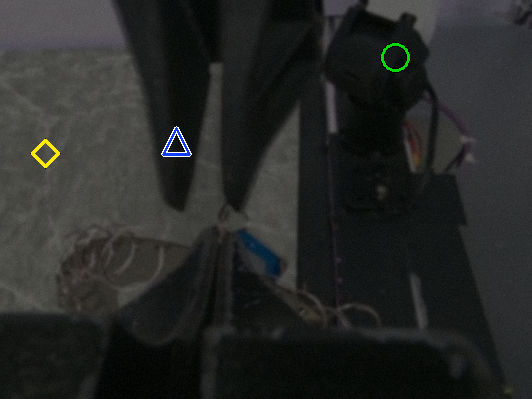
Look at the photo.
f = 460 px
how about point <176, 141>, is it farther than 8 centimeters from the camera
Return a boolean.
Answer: true
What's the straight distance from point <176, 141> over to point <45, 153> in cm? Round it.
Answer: 45 centimeters
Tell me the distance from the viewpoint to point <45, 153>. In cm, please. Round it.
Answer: 54 centimeters
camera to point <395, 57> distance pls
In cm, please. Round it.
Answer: 38 centimeters
